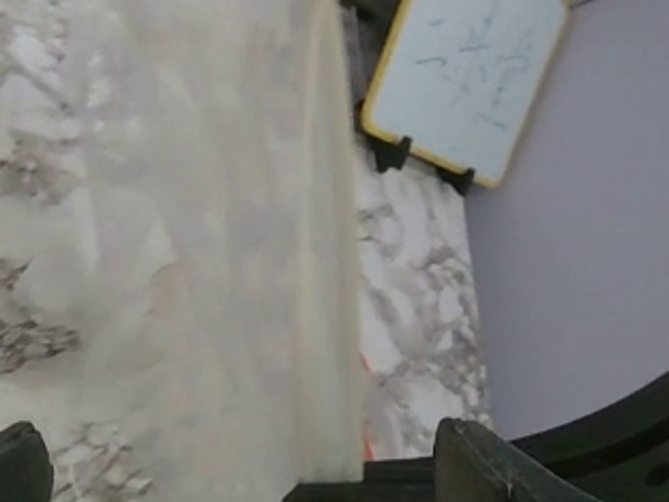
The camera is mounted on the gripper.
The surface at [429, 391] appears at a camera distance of 31.3 inches.
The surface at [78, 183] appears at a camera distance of 18.9 inches.
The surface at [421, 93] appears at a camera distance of 30.9 inches.
